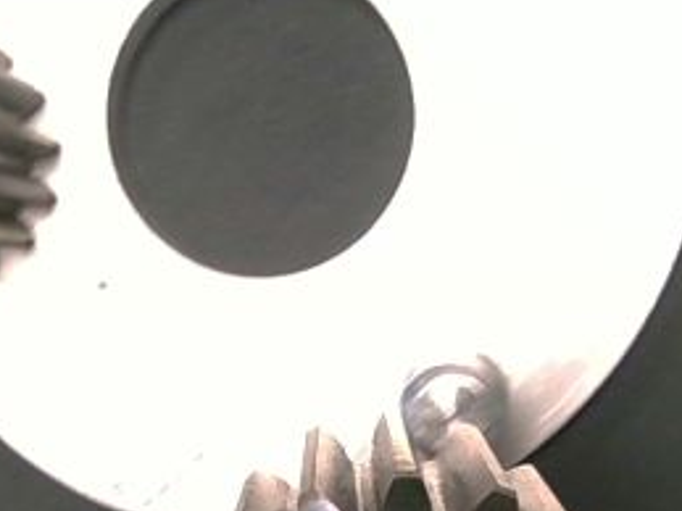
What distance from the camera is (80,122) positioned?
165mm

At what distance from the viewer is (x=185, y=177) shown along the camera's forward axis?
16.9cm

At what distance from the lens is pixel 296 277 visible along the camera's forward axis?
0.527 ft

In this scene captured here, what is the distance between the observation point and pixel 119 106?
0.557 feet

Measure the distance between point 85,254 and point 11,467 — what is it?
41mm

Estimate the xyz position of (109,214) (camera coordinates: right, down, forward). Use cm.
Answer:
(-3.7, -0.6, 16.4)

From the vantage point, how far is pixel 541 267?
0.513 feet

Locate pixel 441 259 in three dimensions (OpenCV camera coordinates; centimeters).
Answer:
(1.5, 0.1, 15.8)

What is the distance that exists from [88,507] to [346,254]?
63 millimetres

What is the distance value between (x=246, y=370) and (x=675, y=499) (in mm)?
72

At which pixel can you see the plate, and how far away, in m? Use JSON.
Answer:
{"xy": [572, 82], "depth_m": 0.158}

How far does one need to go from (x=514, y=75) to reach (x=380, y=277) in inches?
1.42

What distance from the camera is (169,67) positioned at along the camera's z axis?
0.170 m

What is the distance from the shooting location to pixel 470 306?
157 millimetres

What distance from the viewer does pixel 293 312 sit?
160mm
